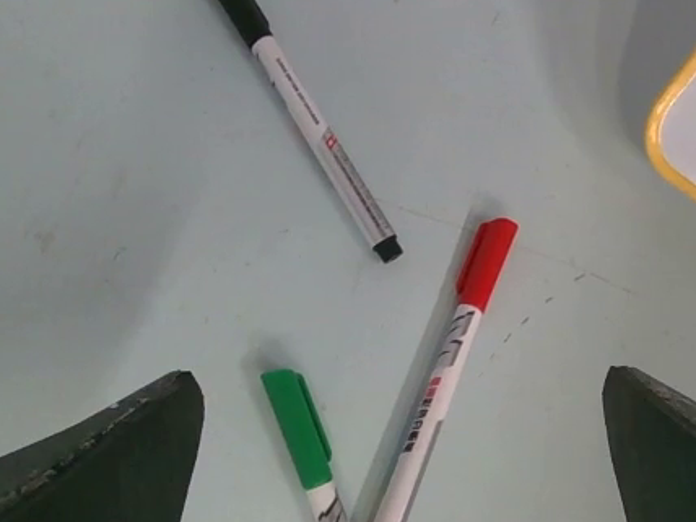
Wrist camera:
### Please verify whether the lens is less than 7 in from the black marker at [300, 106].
No.

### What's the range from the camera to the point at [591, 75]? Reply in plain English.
The camera depth at the point at [591, 75] is 12.9 in.

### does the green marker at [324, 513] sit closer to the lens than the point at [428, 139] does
Yes.

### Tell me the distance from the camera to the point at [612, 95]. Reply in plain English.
Relative to the camera, the point at [612, 95] sits at a depth of 12.9 in.

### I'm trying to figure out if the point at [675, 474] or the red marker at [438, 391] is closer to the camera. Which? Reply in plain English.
Looking at the point at [675, 474] and the red marker at [438, 391], what sits nearer the lens is the point at [675, 474].

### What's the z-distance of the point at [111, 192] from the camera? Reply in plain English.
In camera coordinates, the point at [111, 192] has a depth of 10.0 in.

